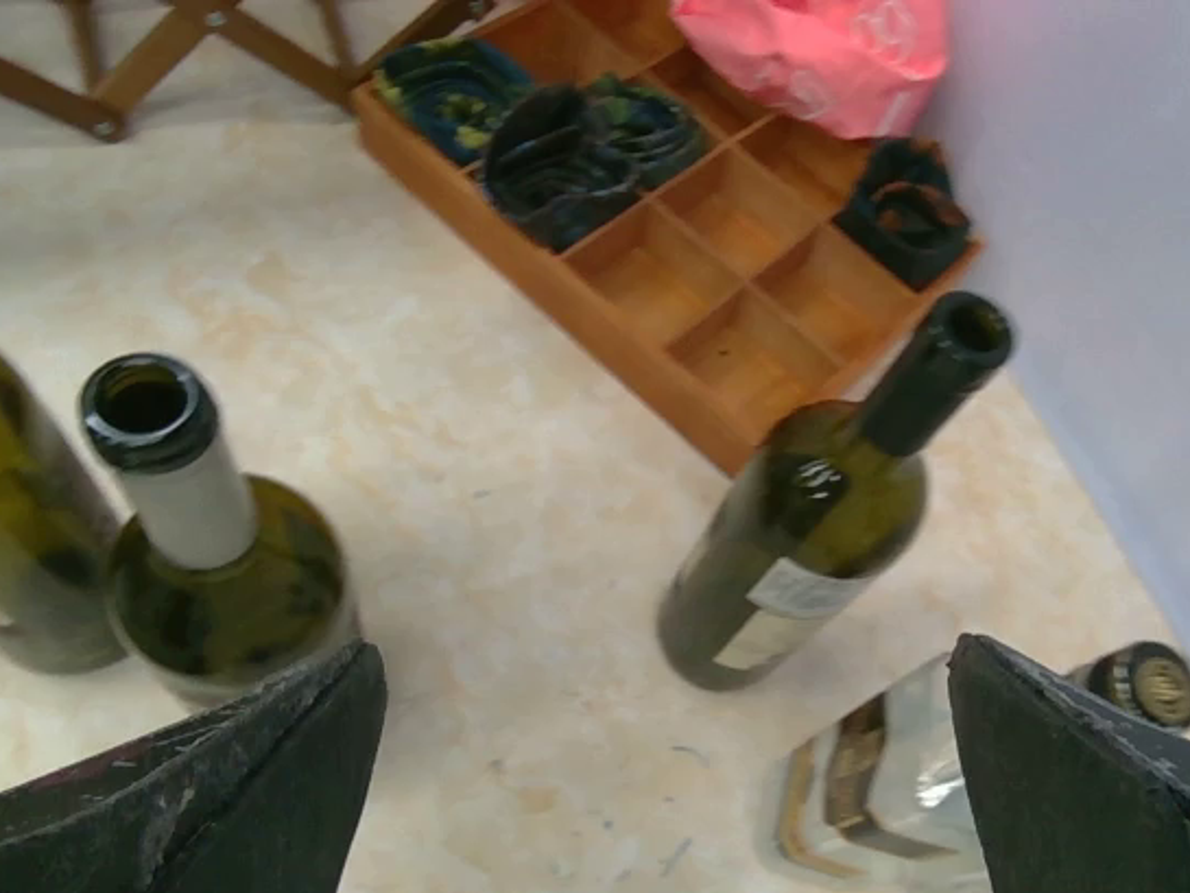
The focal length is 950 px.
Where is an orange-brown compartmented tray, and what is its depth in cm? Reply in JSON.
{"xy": [721, 295], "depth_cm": 61.9}
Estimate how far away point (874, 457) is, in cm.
34.5
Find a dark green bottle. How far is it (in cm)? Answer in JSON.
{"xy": [232, 610], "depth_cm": 28.4}
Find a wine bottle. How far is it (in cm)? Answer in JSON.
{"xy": [817, 518], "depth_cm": 35.9}
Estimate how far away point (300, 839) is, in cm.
11.5
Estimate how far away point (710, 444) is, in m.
0.577
